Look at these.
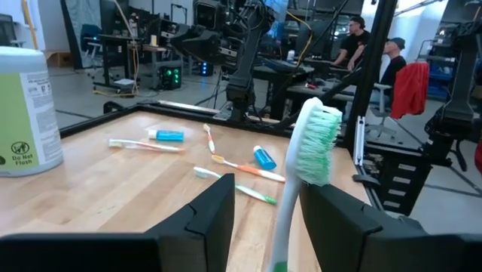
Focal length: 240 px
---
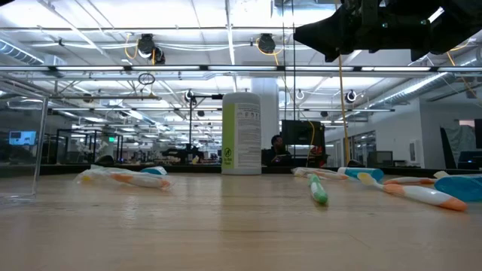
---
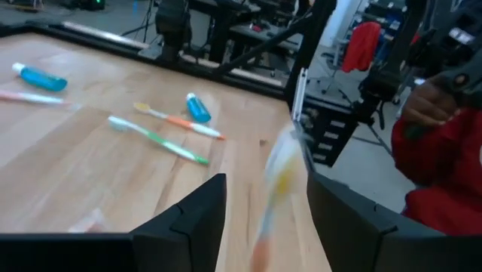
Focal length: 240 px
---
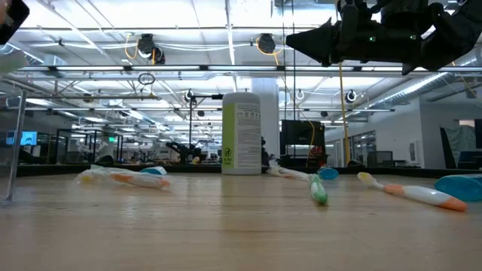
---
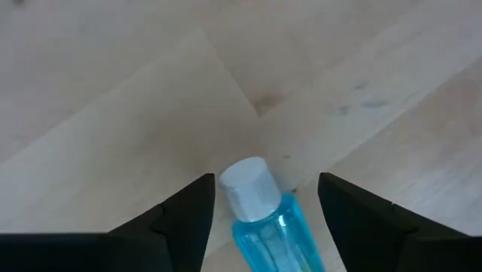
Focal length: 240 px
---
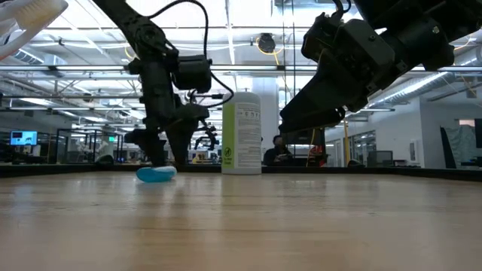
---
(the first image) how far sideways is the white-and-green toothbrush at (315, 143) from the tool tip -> right by 1.6 cm
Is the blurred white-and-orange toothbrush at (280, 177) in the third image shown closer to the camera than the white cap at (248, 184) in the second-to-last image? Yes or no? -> no
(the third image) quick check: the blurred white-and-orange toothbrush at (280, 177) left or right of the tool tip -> right
